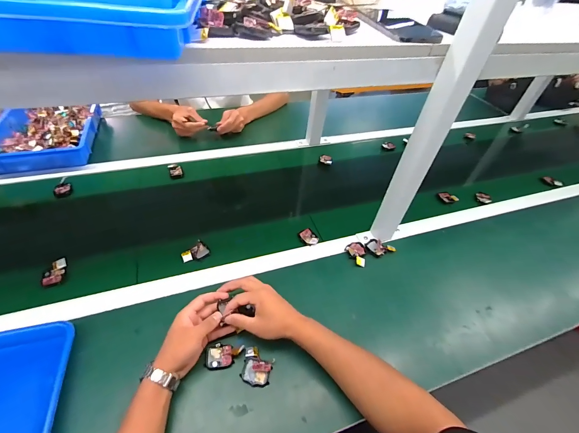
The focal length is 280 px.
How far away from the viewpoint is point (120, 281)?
0.550 meters

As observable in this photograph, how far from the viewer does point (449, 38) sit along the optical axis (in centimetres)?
41.1

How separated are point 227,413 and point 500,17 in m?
0.663

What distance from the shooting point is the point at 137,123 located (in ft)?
3.327

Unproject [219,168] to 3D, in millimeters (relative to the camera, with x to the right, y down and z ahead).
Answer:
(-207, -144, 838)

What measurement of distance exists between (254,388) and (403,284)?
13.90 inches

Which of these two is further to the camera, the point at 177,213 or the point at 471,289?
the point at 177,213

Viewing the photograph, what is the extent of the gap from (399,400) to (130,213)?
727mm

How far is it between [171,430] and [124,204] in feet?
1.805

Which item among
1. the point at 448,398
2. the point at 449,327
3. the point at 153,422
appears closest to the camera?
the point at 153,422

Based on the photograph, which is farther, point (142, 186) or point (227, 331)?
point (142, 186)

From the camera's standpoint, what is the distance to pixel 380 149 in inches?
37.84

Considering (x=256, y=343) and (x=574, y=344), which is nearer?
(x=256, y=343)

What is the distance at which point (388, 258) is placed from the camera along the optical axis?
629 mm

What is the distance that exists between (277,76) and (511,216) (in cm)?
72.5

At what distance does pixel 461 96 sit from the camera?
0.426 m

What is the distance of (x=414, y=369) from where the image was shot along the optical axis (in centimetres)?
50.2

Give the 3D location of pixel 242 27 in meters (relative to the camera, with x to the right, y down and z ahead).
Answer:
(-0.055, -0.225, 0.334)

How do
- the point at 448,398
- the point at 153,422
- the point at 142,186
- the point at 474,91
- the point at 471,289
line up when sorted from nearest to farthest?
the point at 153,422, the point at 471,289, the point at 142,186, the point at 448,398, the point at 474,91

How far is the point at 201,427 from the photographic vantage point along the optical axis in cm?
40.6

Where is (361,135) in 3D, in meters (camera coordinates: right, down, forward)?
(0.220, -0.251, 0.865)

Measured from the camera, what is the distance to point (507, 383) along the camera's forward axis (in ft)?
3.371

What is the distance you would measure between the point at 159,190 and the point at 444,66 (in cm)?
70.4
